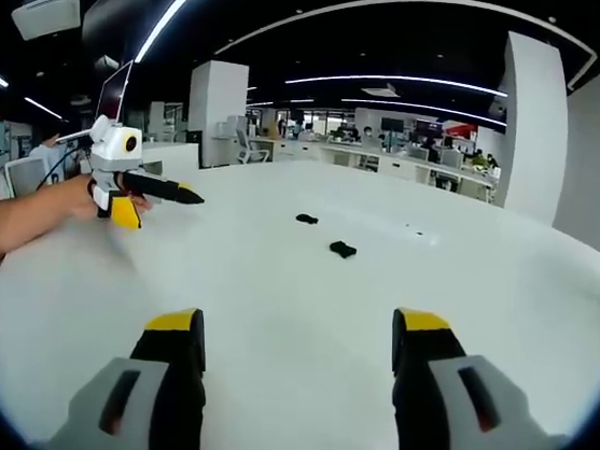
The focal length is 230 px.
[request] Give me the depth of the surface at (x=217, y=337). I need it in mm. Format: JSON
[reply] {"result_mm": 138}
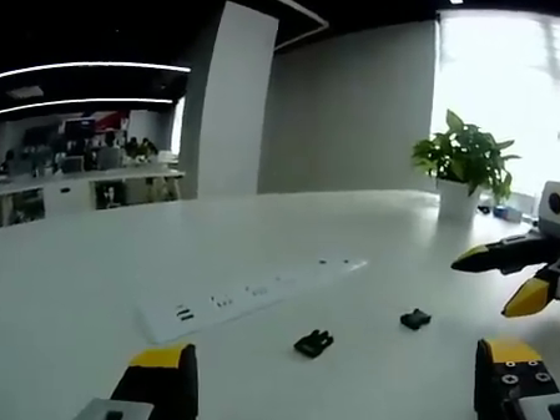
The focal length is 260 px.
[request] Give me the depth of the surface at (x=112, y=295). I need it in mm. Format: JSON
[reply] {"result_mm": 235}
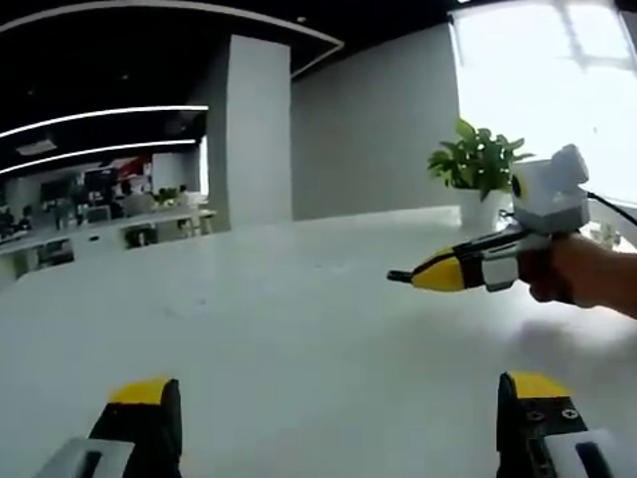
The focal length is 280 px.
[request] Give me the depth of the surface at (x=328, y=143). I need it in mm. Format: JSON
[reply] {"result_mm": 3637}
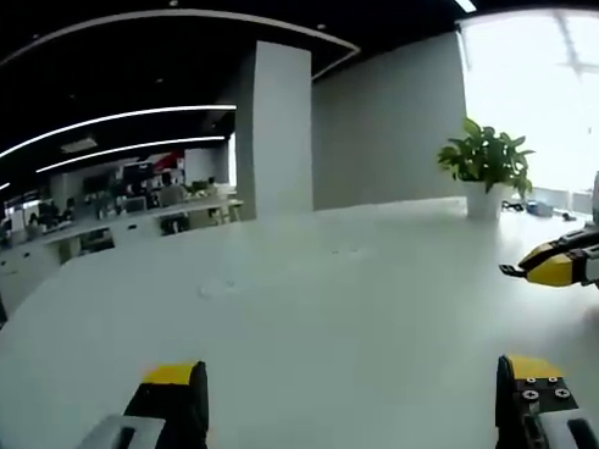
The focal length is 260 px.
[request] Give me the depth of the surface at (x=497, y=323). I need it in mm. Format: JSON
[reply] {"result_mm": 182}
